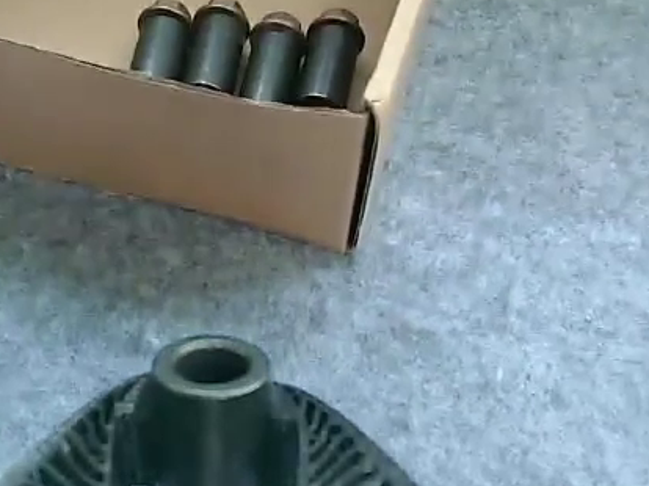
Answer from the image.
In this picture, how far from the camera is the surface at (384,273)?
22.9 cm.
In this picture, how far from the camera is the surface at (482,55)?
28.3 cm.
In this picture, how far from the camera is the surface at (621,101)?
27.2 cm.
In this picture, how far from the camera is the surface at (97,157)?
21.3 cm.
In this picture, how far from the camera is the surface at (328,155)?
18.3 cm.
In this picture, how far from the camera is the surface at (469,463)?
19.7 cm.
